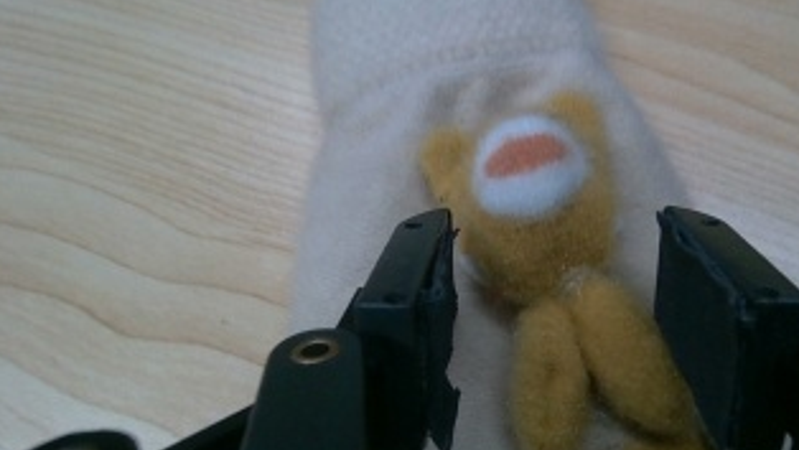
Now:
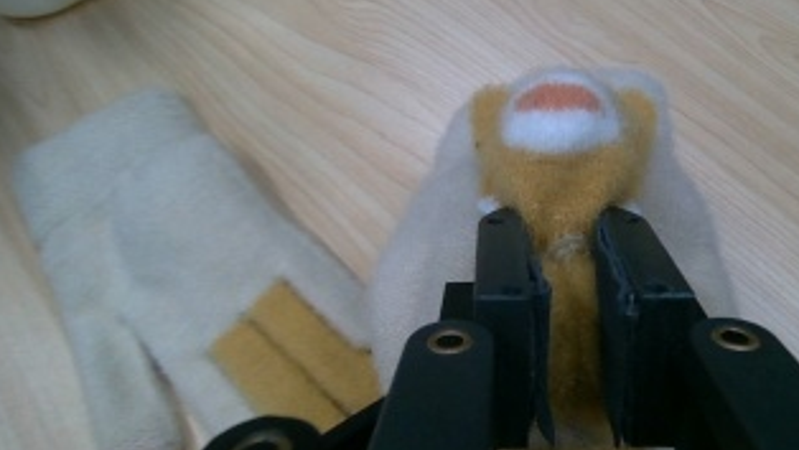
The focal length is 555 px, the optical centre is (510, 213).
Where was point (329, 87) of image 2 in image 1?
out of view
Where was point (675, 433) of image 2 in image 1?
on the gripper
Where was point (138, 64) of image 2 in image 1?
out of view
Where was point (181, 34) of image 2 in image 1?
out of view
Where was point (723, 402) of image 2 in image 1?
on the gripper
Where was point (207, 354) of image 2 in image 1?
out of view
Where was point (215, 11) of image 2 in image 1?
out of view
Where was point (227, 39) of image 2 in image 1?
out of view
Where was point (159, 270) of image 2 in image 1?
out of view
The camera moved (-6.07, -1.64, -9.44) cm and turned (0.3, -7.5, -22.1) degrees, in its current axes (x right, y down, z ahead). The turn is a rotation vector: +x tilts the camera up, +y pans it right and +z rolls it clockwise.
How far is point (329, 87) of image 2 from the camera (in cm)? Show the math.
Match in image 1: out of view, so can't triangulate
Estimated depth ≈ 27.4 cm
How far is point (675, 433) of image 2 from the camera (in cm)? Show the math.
Match in image 1: it moves with the camera, so can't triangulate
Estimated depth ≈ 7.8 cm
